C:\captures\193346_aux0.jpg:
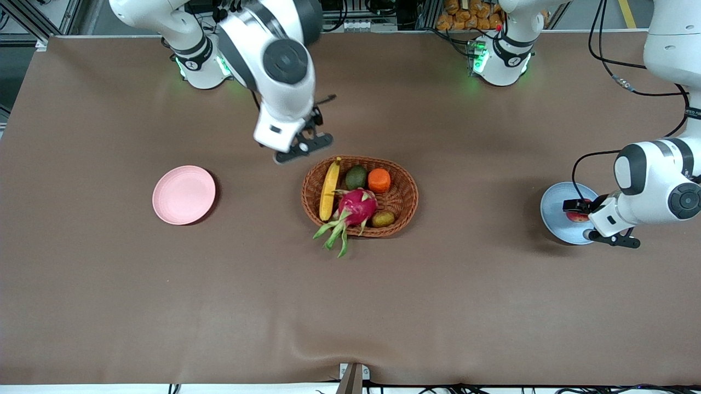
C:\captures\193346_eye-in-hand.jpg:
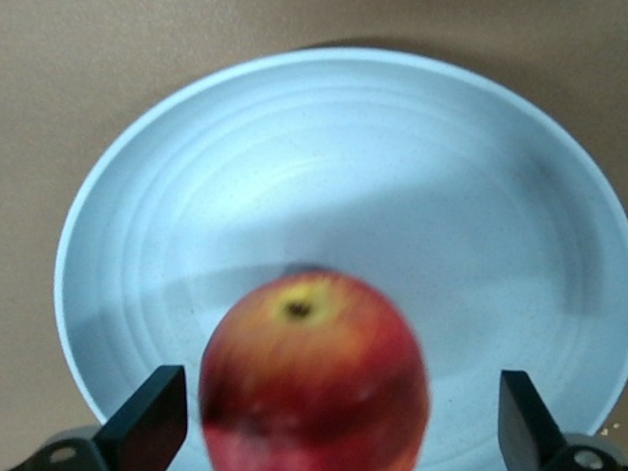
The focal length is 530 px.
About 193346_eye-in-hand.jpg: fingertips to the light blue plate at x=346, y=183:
0.072 m
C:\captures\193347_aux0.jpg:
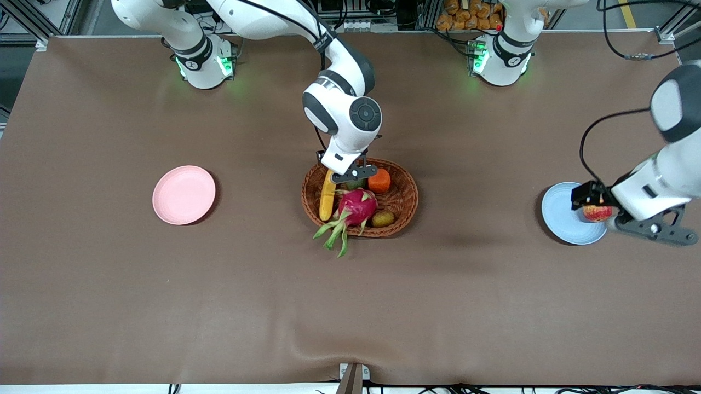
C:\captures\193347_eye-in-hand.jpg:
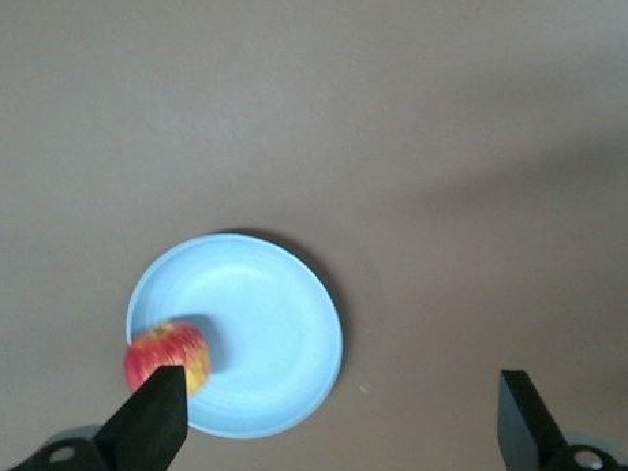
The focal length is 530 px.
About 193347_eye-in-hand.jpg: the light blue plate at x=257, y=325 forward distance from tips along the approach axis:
0.337 m
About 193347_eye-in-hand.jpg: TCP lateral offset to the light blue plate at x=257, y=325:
left: 0.105 m
